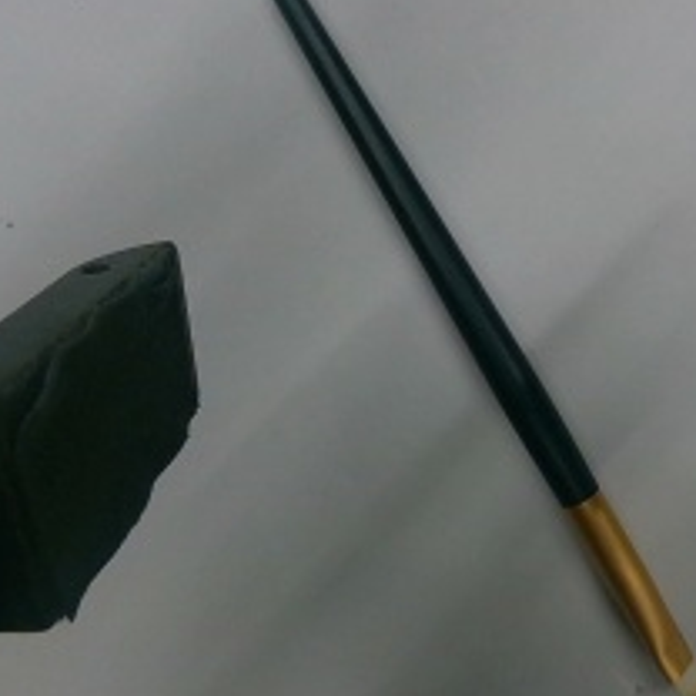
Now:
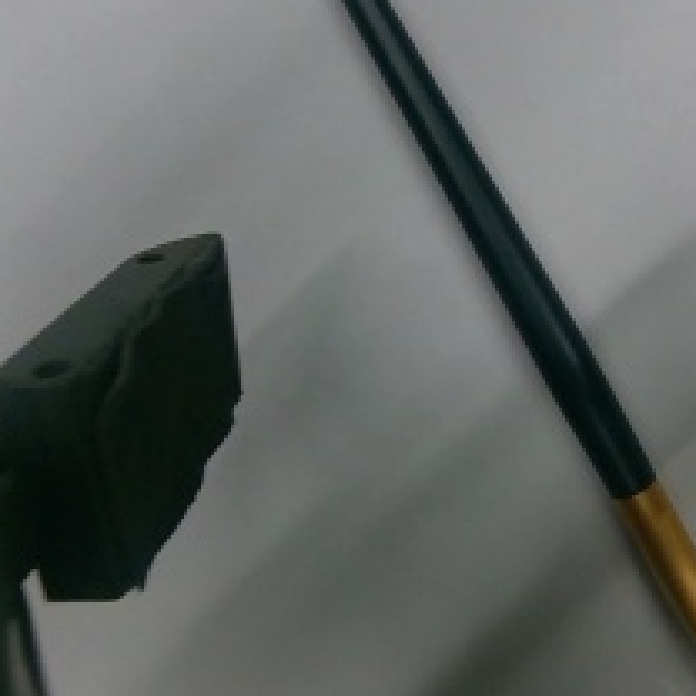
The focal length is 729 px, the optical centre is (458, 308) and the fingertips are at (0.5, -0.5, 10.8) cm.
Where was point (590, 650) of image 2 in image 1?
[549, 646]
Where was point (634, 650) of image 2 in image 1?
[587, 645]
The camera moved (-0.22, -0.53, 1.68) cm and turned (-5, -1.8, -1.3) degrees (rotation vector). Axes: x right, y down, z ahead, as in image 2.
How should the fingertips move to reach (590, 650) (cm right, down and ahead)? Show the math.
Match in image 1: (549, 646)
Lens distortion: small
With the camera's turn undone = (549, 646) rotated by (5, 1.8, 1.3) degrees = (562, 575)
Parallax in y = 575 - 650 = -75 px
Pixels from centre = 575 - 308 = 267 px
Depth = (focal length × move down - pixels from centre × move ahead) / parallax = (729 × (-0.53) - 267 × 1.68) / (-75) = (-386.37 - 448.56) / (-75) = -834.93 / (-75) = 11.1 cm
Right of the camera = (x - centre x) × depth / focal length = (590 - 458) × 11.1 / 729 = 2.0 cm
Down from the camera = (y - centre y) × depth / focal length = (650 - 308) × 11.1 / 729 = 5.2 cm
Offset = (right, down, depth) - fingertips = (2.0, 5.2, 11.1) - (0.5, -0.5, 10.8) = (1.5, 5.7, 0.3) cm
Would the fingertips close on that exact spot? no
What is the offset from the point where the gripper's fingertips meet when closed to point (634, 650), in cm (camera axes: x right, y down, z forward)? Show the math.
Match in image 1: (587, 645)
Lens distortion: small
With the camera's turn undone = (587, 645) rotated by (5, 1.8, 1.3) degrees = (599, 575)
Parallax in y = 575 - 650 = -75 px
Pixels from centre = 575 - 308 = 267 px
Depth = (focal length × move down - pixels from centre × move ahead) / parallax = (729 × (-0.53) - 267 × 1.68) / (-75) = (-386.37 - 448.56) / (-75) = -834.93 / (-75) = 11.1 cm
Right of the camera = (x - centre x) × depth / focal length = (634 - 458) × 11.1 / 729 = 2.7 cm
Down from the camera = (y - centre y) × depth / focal length = (650 - 308) × 11.1 / 729 = 5.2 cm
Offset = (right, down, depth) - fingertips = (2.7, 5.2, 11.1) - (0.5, -0.5, 10.8) = (2.2, 5.7, 0.3) cm
Would the fingertips close on that exact spot? no
